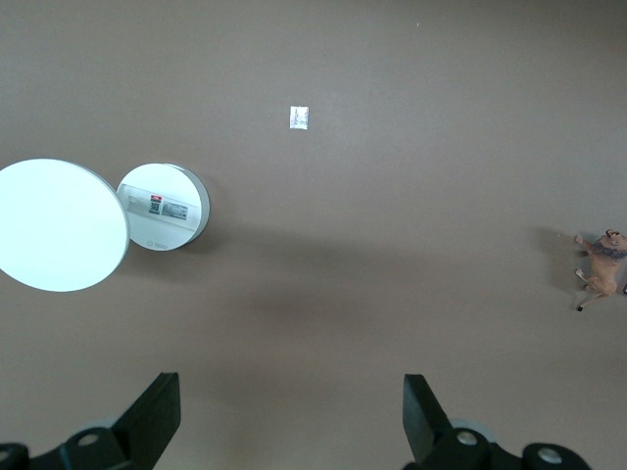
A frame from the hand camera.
[request] What's the camera depth reading for the spot at <43, 204> in centimeters?
[reply] approx. 31.8 centimeters
[request] How far away from the viewer does the spot at <43, 186> sit in centimeters?
[reply] approx. 31.5 centimeters
[request] What is the direct line distance between the spot at <555, 376> and the spot at <307, 324> in centimeters?
[reply] approx. 38.7 centimeters
[request] Estimate the camera's range to the spot at <307, 324>. Report lengths in centimeters.
[reply] approx. 56.4 centimeters
[request] distance from camera to the spot at <582, 344> in centimeters?
[reply] approx. 56.3 centimeters
[request] In this picture, how far from the camera is the spot at <571, 312> in centimeters?
[reply] approx. 55.5 centimeters
[request] please estimate depth for the spot at <555, 376>
Report lengths in centimeters.
[reply] approx. 57.2 centimeters
[request] Depth reading at the spot at <557, 329> in centimeters?
[reply] approx. 56.0 centimeters
